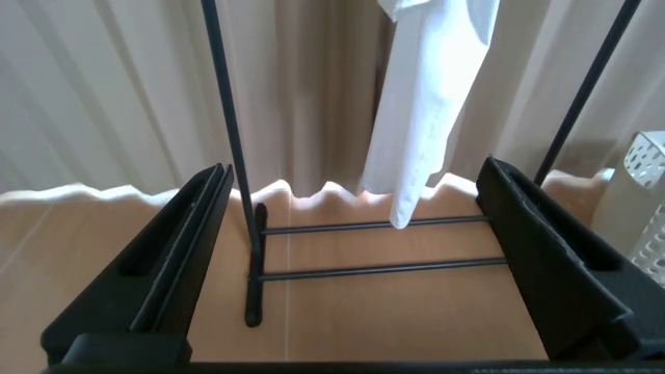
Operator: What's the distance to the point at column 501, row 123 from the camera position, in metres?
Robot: 1.032 m
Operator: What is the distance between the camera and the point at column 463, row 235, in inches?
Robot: 42.8 in
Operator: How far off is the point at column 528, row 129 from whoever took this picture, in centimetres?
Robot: 111.4 cm
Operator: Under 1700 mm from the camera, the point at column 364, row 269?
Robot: yes
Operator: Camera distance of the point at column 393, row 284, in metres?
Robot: 0.958 m
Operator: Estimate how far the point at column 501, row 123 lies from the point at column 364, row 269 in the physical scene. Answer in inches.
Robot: 23.9 in
